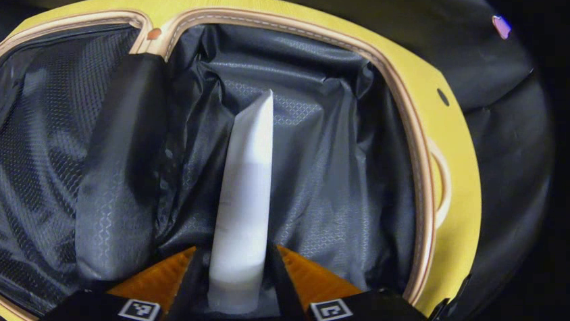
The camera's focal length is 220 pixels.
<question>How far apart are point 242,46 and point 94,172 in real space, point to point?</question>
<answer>approx. 6.7 inches</answer>
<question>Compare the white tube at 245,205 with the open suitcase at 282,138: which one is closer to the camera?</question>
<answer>the white tube</answer>
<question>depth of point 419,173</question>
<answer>approx. 6.2 inches</answer>
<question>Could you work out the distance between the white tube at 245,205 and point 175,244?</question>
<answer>approx. 2.3 inches</answer>
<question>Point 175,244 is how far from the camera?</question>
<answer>approx. 4.8 inches</answer>
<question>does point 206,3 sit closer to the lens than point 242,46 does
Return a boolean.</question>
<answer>false</answer>
